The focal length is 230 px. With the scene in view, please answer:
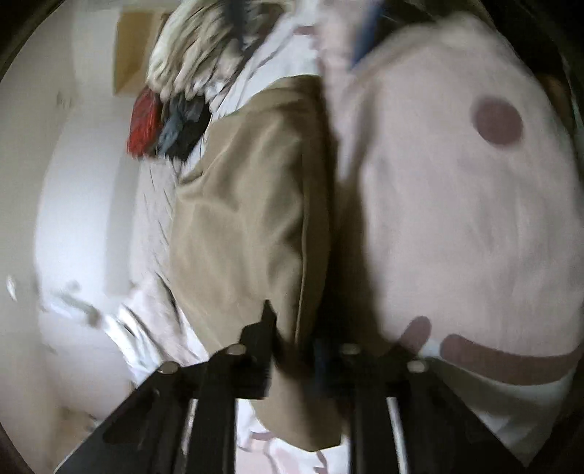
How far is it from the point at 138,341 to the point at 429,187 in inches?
33.29

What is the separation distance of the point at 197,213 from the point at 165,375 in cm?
14.9

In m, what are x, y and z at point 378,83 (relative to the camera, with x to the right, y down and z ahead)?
(0.047, -0.088, 0.089)

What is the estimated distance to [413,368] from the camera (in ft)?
0.210

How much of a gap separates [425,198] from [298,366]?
9.0cm

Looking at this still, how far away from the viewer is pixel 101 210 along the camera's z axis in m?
0.940

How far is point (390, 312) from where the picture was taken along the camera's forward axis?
86 mm

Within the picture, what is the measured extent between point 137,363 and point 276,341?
31.62 inches

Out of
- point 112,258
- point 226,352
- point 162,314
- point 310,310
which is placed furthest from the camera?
point 112,258

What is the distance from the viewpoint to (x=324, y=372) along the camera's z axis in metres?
0.072

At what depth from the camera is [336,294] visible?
4.42 inches

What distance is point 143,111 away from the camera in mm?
466

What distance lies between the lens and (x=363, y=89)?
0.319 feet

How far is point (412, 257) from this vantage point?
79 mm

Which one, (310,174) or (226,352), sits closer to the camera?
(226,352)

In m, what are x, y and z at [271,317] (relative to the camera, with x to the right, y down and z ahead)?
(-0.009, 0.033, 0.102)

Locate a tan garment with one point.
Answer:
(248, 218)

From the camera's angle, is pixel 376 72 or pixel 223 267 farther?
pixel 223 267
